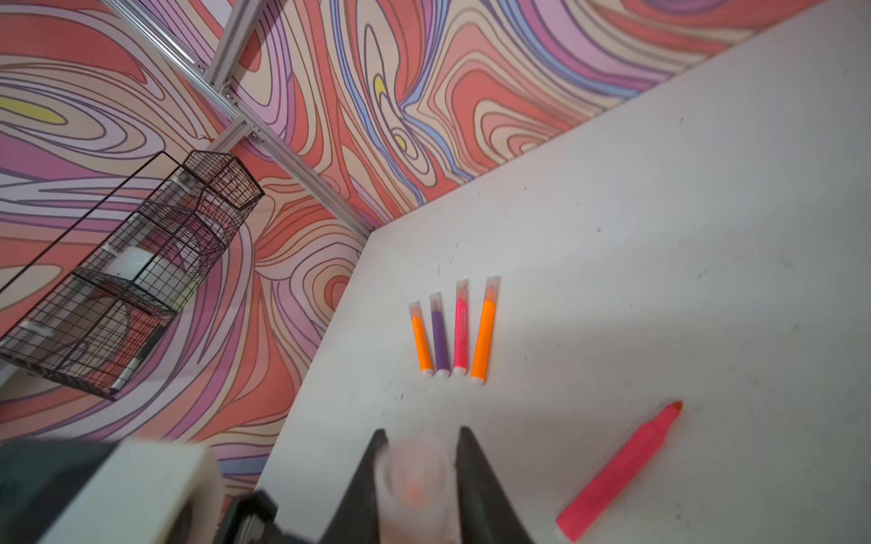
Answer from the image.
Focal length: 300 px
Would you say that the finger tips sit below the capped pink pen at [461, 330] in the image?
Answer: yes
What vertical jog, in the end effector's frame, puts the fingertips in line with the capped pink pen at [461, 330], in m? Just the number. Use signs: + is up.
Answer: -0.150
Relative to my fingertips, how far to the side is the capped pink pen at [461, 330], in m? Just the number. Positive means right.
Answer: +0.059
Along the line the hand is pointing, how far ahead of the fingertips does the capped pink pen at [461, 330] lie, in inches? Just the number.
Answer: 9.9
